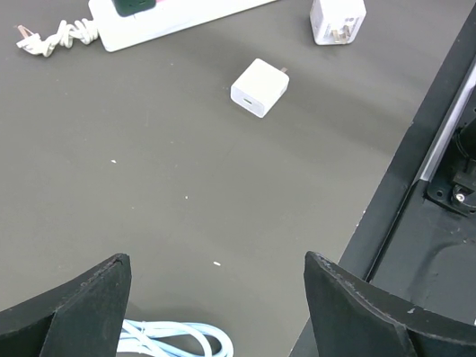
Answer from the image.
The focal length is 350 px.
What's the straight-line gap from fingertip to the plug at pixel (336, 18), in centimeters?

45.0

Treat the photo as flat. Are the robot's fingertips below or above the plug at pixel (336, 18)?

below

